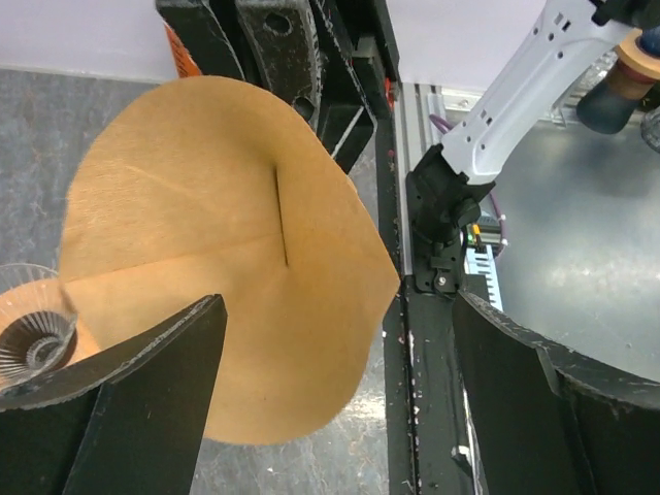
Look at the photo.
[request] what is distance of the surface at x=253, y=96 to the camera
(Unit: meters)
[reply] Approx. 0.120m.
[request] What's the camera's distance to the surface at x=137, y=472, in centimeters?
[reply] Approx. 8.5cm.
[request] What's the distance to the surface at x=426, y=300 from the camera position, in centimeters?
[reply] Approx. 57.5cm.
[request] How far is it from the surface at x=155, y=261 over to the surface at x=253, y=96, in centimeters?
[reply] Approx. 6.6cm.
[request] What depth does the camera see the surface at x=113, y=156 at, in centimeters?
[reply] Approx. 12.8cm.
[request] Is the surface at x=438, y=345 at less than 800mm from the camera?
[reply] Yep.
